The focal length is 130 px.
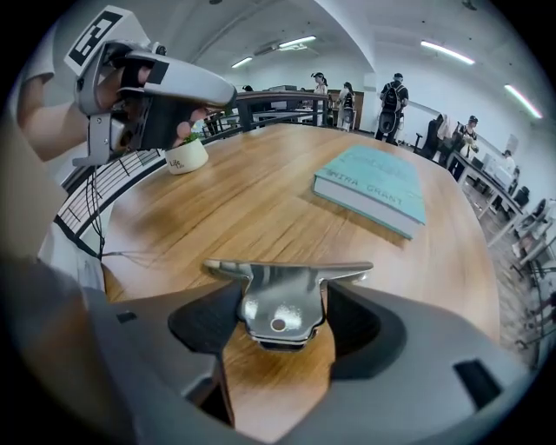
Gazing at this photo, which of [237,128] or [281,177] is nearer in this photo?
[281,177]

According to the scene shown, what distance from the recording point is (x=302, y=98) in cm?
97.3

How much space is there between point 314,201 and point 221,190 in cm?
17.3

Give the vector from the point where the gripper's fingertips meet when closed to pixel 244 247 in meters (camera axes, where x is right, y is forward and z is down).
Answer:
(-0.037, 0.043, -0.019)

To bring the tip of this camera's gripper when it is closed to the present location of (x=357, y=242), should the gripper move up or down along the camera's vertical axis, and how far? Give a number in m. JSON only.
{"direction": "up", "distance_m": 0.025}

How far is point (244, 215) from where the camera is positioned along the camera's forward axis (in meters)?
0.185

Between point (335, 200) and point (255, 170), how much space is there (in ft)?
0.609

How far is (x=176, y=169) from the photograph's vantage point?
0.299 m

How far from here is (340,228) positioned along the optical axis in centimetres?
16.1

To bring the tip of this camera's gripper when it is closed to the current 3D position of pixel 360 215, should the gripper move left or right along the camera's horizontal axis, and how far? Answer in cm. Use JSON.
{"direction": "right", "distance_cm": 12.1}

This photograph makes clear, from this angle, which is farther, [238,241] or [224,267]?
[238,241]

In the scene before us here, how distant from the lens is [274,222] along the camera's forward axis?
0.568 ft

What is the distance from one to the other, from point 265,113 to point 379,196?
2.480 metres

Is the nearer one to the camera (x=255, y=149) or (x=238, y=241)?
(x=238, y=241)

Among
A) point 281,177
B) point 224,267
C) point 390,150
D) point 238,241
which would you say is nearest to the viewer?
point 224,267

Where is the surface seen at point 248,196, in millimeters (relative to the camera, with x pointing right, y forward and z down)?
(-56, 216, -38)

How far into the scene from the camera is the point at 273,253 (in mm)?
143

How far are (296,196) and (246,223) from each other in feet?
0.298

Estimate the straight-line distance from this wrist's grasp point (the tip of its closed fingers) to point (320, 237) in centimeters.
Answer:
7.7

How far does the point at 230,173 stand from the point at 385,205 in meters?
0.302

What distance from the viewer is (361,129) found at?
3597 mm

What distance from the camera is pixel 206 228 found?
17.3 centimetres

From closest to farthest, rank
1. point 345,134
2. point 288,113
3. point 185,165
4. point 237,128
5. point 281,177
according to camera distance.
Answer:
1. point 281,177
2. point 185,165
3. point 345,134
4. point 237,128
5. point 288,113

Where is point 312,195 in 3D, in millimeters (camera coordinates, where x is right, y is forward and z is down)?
(50, 210, -40)

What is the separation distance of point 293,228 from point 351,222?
8.1 cm

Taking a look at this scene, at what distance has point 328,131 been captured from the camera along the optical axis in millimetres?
546

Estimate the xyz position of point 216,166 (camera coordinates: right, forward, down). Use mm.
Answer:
(-177, 320, -143)
